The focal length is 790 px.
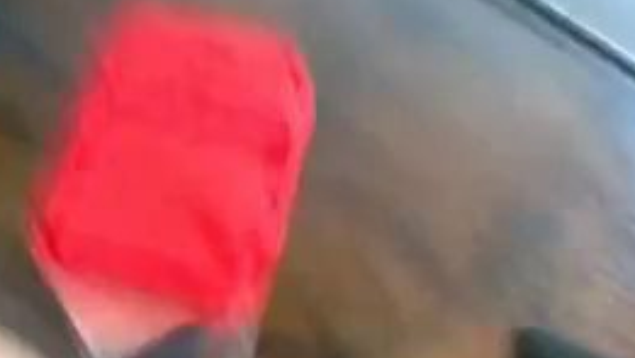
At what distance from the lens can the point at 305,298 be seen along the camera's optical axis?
0.804 feet

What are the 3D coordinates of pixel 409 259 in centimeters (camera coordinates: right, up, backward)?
(3.0, -2.6, -25.6)

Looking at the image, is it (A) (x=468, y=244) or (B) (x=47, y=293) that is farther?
(A) (x=468, y=244)

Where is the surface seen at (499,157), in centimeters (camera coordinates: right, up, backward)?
(6.3, 0.7, -27.9)

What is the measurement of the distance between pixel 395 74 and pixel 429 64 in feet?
0.046

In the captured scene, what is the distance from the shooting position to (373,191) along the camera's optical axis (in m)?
0.265

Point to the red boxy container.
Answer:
(173, 159)

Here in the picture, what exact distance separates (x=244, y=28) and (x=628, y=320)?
0.165 m

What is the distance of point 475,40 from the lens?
0.300 metres

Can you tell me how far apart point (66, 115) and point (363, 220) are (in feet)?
0.342

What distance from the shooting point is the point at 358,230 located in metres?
0.258

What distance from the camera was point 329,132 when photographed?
10.74 inches

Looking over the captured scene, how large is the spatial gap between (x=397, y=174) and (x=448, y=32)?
6.4 centimetres

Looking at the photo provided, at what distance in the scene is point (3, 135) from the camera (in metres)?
0.254

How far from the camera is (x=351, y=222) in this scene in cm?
25.9

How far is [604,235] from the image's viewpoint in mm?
271
